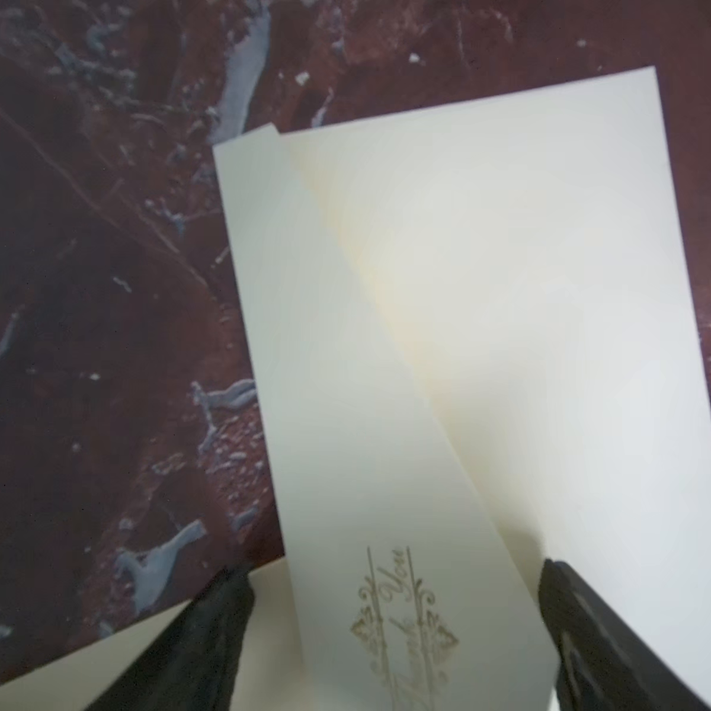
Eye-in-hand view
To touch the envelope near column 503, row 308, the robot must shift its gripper 28 millimeters to the right, 52 millimeters up and 32 millimeters forward.
